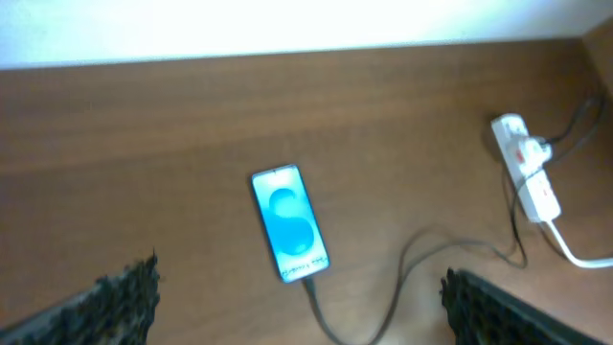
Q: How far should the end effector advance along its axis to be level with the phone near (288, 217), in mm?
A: ~308 mm
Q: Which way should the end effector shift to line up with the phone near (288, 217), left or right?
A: left
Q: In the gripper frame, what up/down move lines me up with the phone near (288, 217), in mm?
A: 185 mm down
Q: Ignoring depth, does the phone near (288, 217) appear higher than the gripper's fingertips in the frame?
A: yes
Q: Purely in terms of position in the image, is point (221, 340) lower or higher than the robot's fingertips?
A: lower
